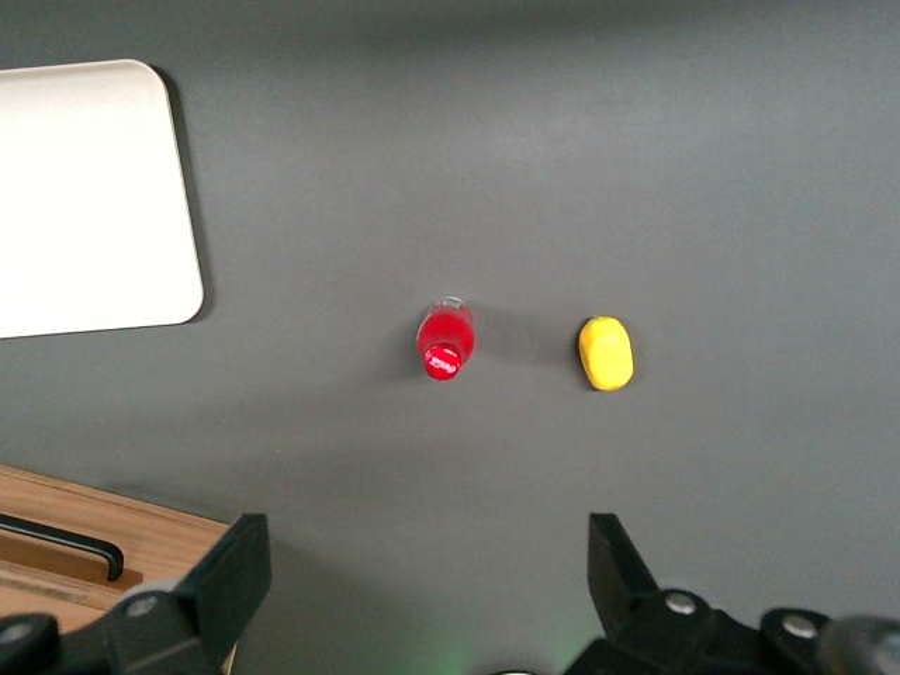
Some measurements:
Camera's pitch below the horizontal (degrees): 79
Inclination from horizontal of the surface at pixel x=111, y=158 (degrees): 0
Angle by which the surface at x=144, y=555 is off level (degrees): 87
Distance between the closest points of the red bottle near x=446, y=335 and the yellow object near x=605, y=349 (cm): 11.8
